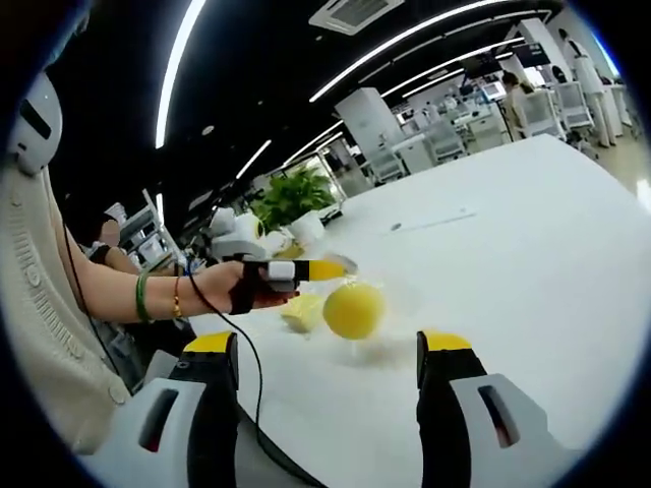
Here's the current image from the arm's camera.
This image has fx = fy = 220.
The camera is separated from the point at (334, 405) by 227 millimetres.
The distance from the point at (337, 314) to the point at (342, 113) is 6038 millimetres.
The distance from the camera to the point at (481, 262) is 295 millimetres.
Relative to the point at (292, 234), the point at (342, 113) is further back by 4175 millimetres.
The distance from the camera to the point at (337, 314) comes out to 271 millimetres.
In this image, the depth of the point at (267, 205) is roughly 902 millimetres.
